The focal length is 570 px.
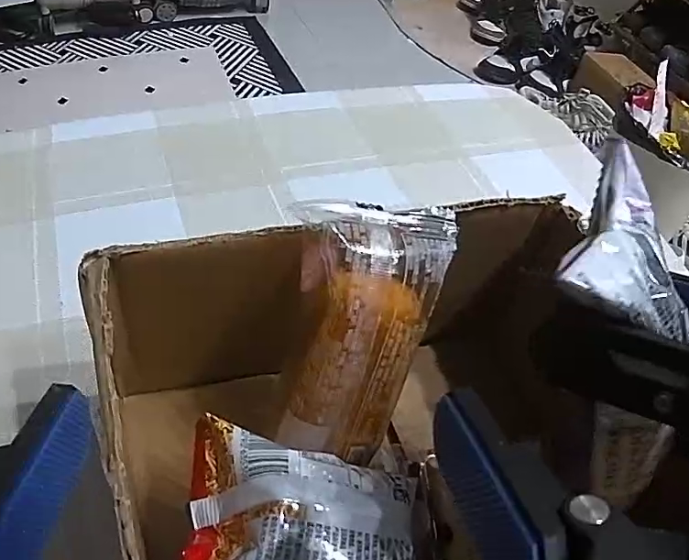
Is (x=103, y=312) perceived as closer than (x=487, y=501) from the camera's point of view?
No

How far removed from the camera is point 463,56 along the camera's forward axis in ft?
5.119

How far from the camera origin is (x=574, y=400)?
0.775 feet

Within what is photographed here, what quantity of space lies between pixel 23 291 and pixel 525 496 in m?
0.282

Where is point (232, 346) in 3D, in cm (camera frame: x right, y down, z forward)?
(-4.8, 2.9, 24.0)

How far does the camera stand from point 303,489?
17.1 centimetres

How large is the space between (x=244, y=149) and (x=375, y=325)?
237 mm

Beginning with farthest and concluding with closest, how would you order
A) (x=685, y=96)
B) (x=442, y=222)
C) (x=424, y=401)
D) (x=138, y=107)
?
(x=685, y=96) → (x=138, y=107) → (x=424, y=401) → (x=442, y=222)

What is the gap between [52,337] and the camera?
265mm

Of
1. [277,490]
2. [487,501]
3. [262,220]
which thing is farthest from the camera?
[262,220]

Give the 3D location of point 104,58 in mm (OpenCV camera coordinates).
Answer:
(-574, -542, 1221)

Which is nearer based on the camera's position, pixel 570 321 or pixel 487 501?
pixel 487 501

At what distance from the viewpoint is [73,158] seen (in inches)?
13.77

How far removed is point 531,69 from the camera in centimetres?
148.6

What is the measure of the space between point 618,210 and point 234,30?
146.6 centimetres

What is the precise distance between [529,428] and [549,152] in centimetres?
27.2

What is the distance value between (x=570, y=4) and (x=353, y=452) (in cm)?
207.2

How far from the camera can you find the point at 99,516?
0.216 metres

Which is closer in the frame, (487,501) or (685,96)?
(487,501)

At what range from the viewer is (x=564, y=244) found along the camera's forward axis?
237 millimetres

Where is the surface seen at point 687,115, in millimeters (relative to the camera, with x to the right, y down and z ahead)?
(669, -296, 910)

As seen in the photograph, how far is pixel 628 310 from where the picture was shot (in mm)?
131

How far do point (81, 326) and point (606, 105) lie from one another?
1437mm
